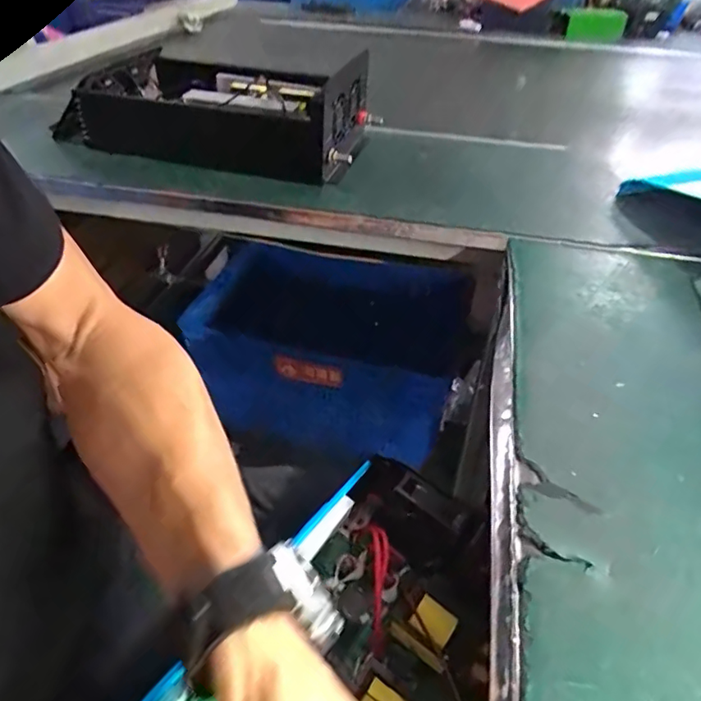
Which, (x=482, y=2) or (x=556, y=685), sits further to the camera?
(x=482, y=2)

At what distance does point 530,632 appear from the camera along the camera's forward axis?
0.852 ft

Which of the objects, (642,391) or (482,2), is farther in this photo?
(482,2)

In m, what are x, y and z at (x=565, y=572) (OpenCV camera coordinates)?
(0.108, 0.112, 0.279)

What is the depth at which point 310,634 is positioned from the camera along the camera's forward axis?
0.231m

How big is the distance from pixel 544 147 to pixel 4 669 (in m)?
0.804

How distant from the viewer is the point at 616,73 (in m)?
1.160

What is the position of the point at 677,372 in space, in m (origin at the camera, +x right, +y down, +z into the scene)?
(0.235, 0.016, 0.399)

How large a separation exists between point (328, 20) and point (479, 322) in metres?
1.144

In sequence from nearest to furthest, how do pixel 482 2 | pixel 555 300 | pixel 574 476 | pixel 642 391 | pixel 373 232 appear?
pixel 574 476 → pixel 642 391 → pixel 555 300 → pixel 373 232 → pixel 482 2

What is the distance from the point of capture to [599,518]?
0.309 m

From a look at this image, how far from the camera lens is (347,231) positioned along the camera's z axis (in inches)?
24.28

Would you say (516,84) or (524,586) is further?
(516,84)

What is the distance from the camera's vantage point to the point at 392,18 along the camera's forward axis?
193.0cm

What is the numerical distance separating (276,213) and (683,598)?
1.644ft

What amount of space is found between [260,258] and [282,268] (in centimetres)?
5.9

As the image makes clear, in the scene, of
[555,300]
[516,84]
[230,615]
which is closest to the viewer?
[230,615]

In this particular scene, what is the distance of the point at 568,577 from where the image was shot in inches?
10.94

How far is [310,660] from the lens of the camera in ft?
0.737

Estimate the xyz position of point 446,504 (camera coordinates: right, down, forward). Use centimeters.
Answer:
(7.3, 11.8, 42.4)

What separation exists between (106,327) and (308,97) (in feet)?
1.411

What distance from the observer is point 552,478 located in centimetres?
32.4

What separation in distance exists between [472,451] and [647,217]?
327 millimetres
